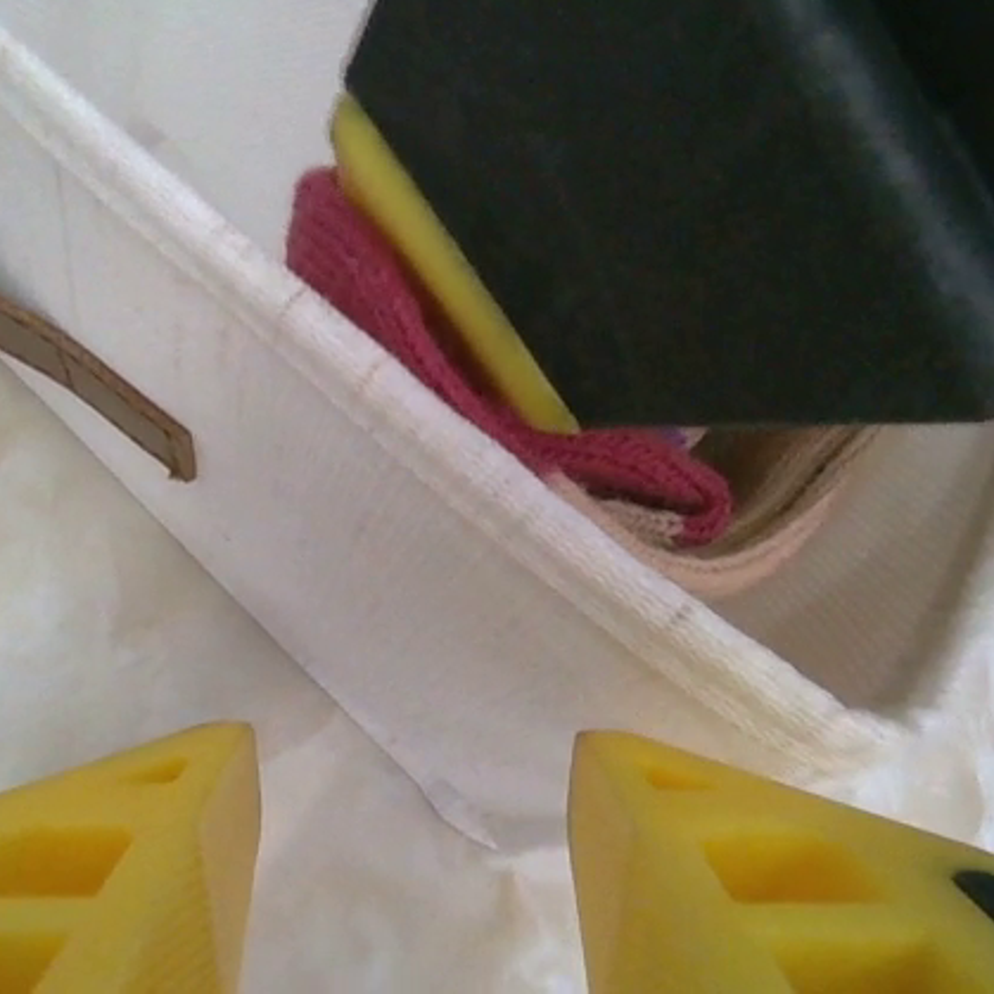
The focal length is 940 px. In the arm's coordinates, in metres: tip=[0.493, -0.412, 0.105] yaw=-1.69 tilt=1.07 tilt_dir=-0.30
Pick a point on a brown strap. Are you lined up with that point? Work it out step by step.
Brown strap: pixel (136, 406)
Where the gripper would land if lowered vertically: (264, 882)
Gap right in the image ≈ -0.034 m
Gap up in the image ≈ 0.045 m
Image right, in the arm's axes = (cos(yaw), sin(yaw)) = (cos(-1.69), sin(-1.69)) = (-0.119, -0.993)
Image up, in the arm's axes = (-sin(yaw), cos(yaw)) = (0.993, -0.119)
Move = gap right × image right + gap up × image up = -0.034 × (-0.119, -0.993) + 0.045 × (0.993, -0.119) = (0.049, 0.028) m
New position = tip + move = (0.493, -0.412) + (0.049, 0.028) = (0.542, -0.384) m
Distance to move = √(0.049² + 0.028²) = 0.056 m
Lined up (within 0.02 m)? 0.056 ≥ 0.02, so no
